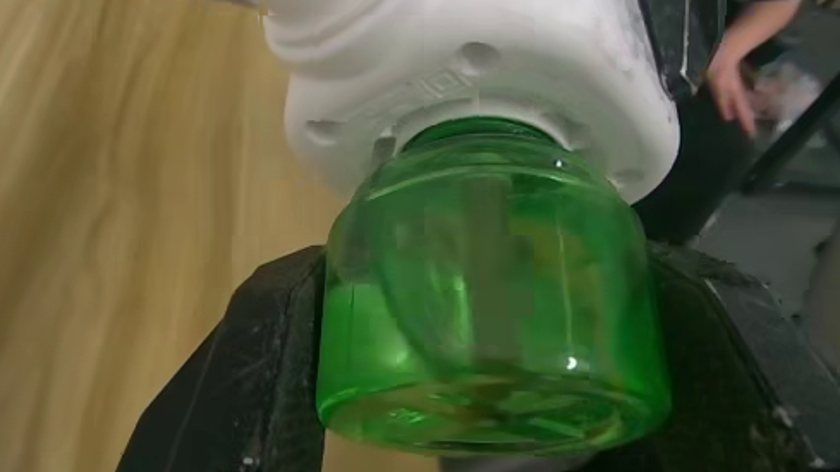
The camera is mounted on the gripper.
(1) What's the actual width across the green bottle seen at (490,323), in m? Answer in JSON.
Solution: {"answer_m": 0.038}
